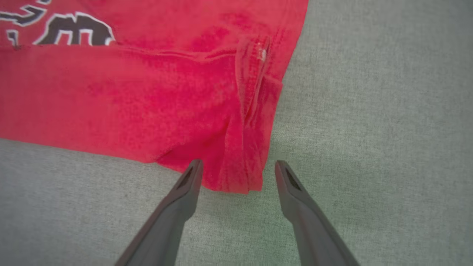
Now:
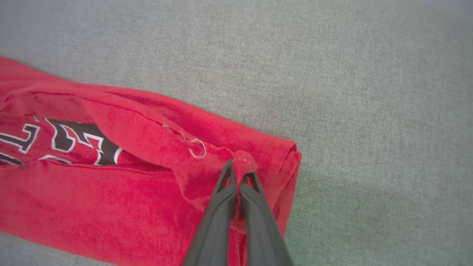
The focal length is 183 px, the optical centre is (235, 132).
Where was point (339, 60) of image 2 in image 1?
out of view
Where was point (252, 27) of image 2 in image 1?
out of view
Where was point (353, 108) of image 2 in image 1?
[355, 35]
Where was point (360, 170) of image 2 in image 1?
[367, 97]
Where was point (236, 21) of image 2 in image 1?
out of view
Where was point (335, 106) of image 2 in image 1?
[337, 35]
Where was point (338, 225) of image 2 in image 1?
[348, 152]
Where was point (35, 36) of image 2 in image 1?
out of view
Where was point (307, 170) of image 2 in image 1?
[313, 101]
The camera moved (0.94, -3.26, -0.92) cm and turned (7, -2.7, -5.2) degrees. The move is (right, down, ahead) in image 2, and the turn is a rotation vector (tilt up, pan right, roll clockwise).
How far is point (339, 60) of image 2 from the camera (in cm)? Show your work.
Same point in image 1: out of view, so can't triangulate
Estimated depth ≈ 18.3 cm
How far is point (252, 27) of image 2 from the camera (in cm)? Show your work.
Same point in image 1: out of view, so can't triangulate
Estimated depth ≈ 19.6 cm
